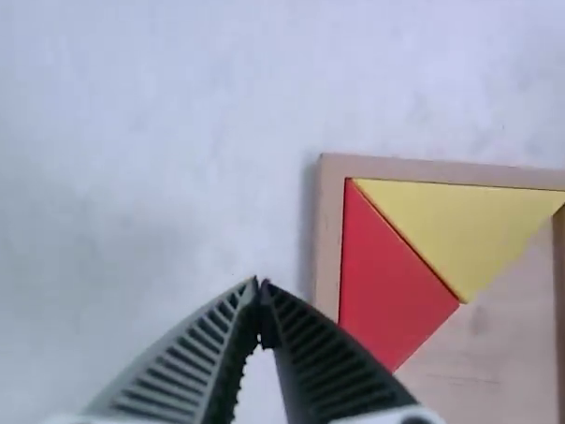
<question>How far does pixel 363,27 lie from the point of view of this shot in mm? A rough figure will do.</question>
<answer>174 mm</answer>
<question>How far away does pixel 49,7 sit from the point where this was shot in mm? A rough figure will do.</question>
<answer>161 mm</answer>
<question>camera to pixel 96,83 distance pls
Answer in mm. A rough figure will do.</question>
<answer>161 mm</answer>
<question>Say the depth of pixel 67,317. Answer in mm. A rough figure will do.</question>
<answer>154 mm</answer>
